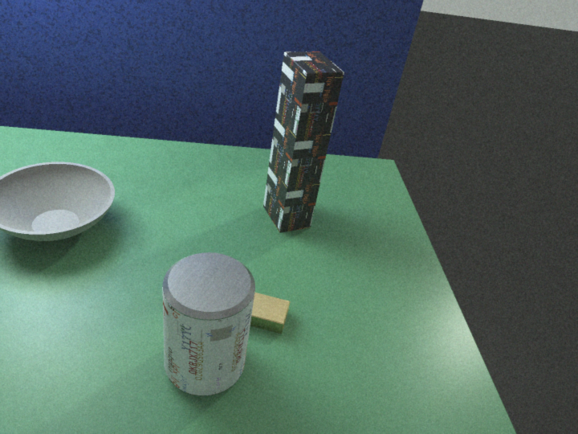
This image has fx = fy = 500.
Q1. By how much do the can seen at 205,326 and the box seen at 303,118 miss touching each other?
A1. ~17.5 centimeters

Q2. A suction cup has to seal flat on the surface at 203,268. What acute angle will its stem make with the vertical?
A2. ~0 degrees

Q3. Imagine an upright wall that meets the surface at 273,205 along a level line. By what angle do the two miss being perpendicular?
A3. ~90 degrees

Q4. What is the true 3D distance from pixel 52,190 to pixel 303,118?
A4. ~32.1 centimeters

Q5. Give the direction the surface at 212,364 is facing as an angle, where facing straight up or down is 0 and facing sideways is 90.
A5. ~90 degrees

